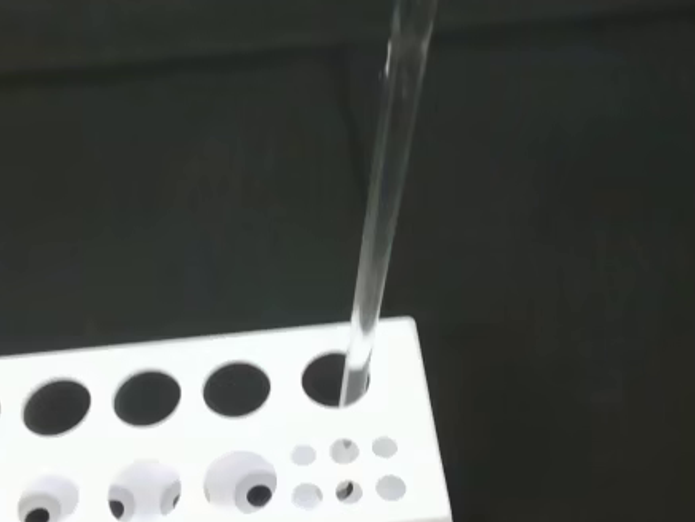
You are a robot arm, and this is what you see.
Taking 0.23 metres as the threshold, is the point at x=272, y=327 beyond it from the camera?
yep

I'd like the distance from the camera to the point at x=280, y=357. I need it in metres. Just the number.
0.312

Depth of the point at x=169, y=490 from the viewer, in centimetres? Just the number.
37.1

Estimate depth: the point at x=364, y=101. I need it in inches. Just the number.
20.1

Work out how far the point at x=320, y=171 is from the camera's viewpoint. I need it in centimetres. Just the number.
47.9

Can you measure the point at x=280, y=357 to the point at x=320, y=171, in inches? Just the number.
7.2

